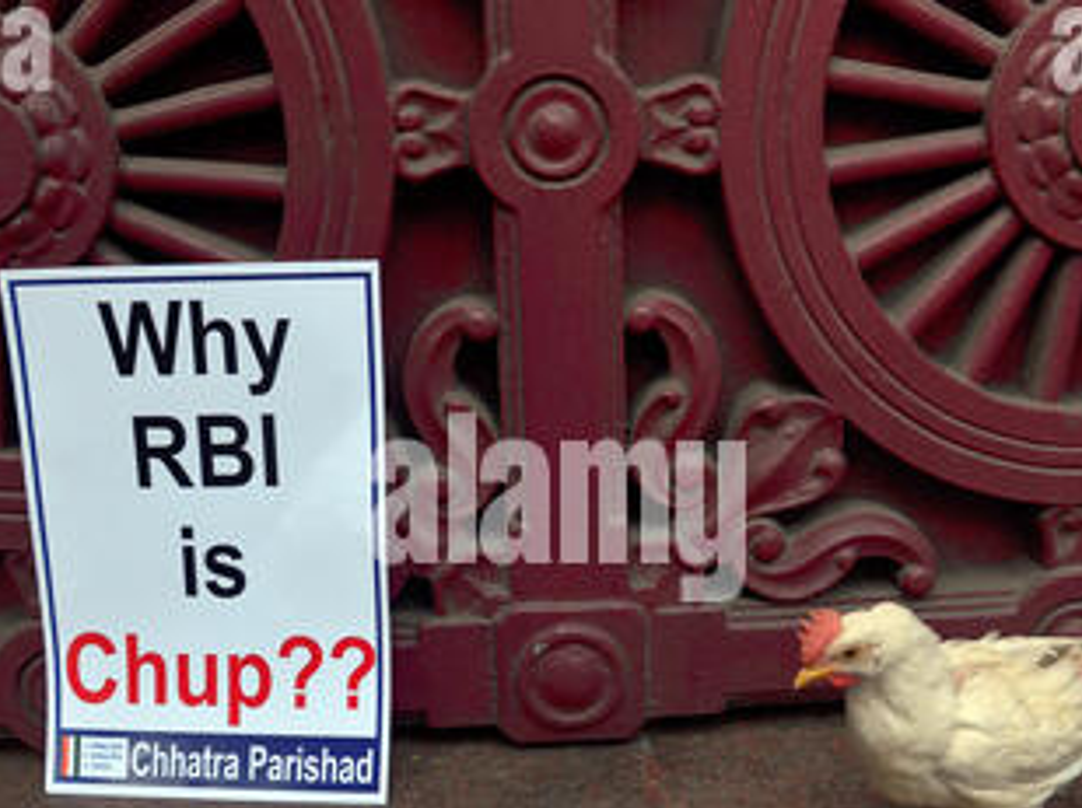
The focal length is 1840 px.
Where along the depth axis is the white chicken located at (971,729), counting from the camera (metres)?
about 1.72 m
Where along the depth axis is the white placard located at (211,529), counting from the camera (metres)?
about 1.99 m
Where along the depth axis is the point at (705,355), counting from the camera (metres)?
about 2.05 m
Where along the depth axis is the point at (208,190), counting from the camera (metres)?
about 2.00 m
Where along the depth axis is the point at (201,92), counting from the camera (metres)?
about 1.98 m
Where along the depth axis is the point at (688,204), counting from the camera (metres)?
about 2.05 m
